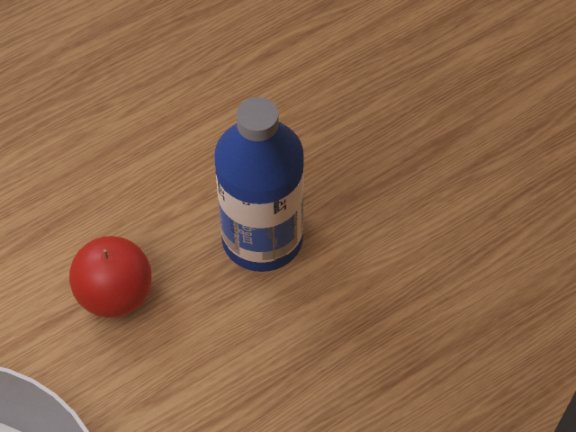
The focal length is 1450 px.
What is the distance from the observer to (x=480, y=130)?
1.24 metres

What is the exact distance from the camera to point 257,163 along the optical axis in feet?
3.46

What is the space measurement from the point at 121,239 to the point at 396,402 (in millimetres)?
245

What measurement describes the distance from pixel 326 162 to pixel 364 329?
0.16 metres

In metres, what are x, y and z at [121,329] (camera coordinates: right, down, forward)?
(-0.131, 0.089, 1.139)

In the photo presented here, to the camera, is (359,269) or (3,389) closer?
(3,389)

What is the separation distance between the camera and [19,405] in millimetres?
1079

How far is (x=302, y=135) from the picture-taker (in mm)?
1237

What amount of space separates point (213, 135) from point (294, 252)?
5.48 inches

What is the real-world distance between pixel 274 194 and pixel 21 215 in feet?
0.80

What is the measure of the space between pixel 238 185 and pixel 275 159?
3.4cm

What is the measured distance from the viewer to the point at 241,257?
3.790ft

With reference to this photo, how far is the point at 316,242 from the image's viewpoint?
1.18m

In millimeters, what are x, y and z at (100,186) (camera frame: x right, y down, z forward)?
(-156, -24, 1210)

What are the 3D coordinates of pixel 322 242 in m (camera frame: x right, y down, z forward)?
(0.028, 0.022, 1.180)

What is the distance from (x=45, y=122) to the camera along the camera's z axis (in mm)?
1246

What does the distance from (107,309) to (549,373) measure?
342 mm

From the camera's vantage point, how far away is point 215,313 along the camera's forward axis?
114.6cm

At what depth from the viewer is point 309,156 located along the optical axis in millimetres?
1226
